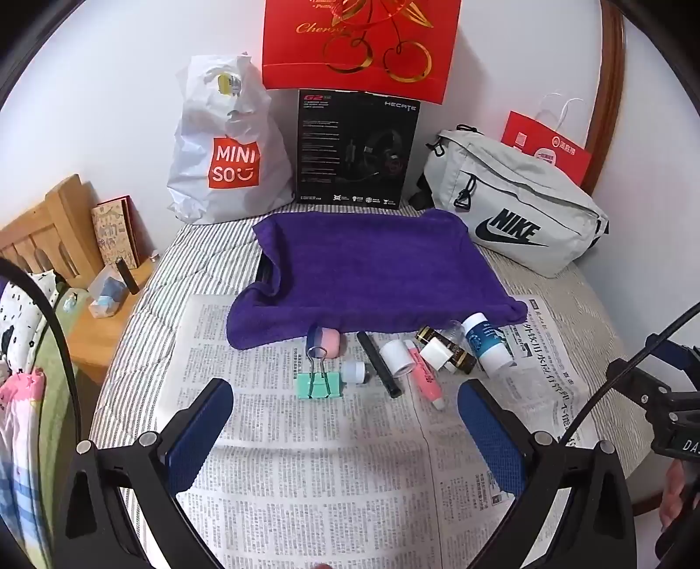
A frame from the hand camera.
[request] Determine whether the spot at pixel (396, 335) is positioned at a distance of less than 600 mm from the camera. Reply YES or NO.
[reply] YES
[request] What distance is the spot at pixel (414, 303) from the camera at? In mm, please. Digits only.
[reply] 349
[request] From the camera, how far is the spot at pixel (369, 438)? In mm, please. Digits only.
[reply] 228
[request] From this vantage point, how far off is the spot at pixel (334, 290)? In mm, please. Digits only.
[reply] 352
